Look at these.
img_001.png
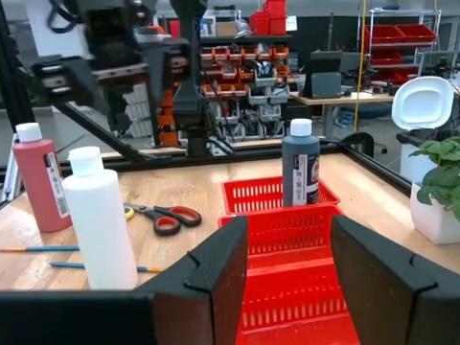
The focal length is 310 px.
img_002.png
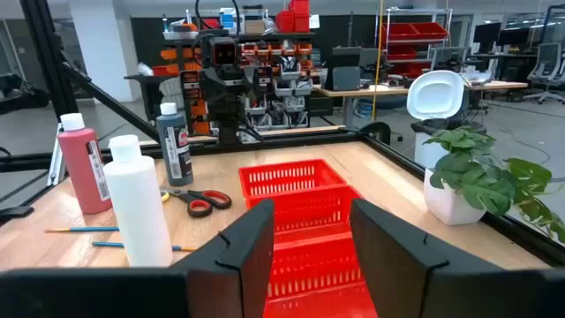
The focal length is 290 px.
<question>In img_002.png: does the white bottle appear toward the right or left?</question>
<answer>left</answer>
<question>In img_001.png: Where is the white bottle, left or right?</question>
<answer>left</answer>
